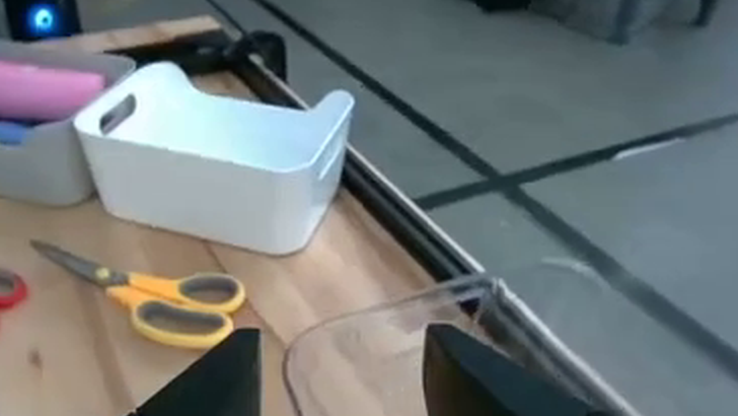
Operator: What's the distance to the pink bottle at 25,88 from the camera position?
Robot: approx. 56.4 centimetres
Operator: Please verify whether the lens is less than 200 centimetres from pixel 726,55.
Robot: no
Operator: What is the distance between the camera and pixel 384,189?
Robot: approx. 56.5 centimetres
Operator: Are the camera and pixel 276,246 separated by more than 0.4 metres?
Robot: yes
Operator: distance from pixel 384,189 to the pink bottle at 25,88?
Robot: approx. 32.9 centimetres
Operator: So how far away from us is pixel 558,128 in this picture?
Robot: approx. 251.5 centimetres
